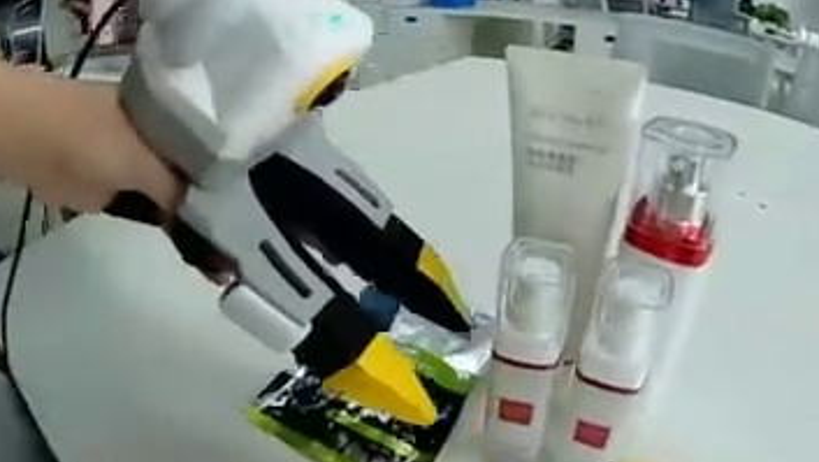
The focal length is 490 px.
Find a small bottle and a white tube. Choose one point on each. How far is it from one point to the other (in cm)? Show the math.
Small bottle: at (534, 305), depth ≈ 17.3 cm
White tube: at (576, 105), depth ≈ 18.9 cm
Offset in the image plane ≈ 8.3 cm
Depth offset = 18.9 - 17.3 = 1.6 cm
Straight-line distance = sqrt(offset in the image plane^2 + depth offset^2) = sqrt(8.3^2 + 1.6^2) = 8.5 cm
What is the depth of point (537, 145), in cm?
20.4
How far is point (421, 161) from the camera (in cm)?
58.0
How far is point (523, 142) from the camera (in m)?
0.207
